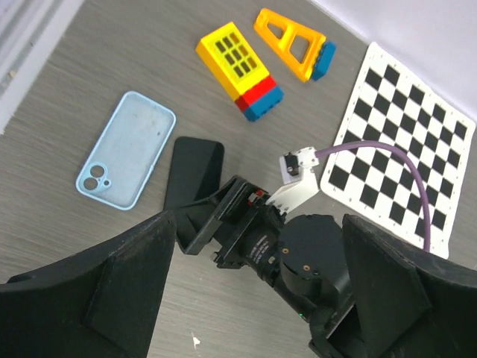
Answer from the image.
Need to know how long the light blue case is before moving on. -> 15.4 cm
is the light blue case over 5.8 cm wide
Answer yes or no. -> yes
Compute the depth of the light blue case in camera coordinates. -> 42.0 cm
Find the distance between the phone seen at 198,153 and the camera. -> 47.0 cm
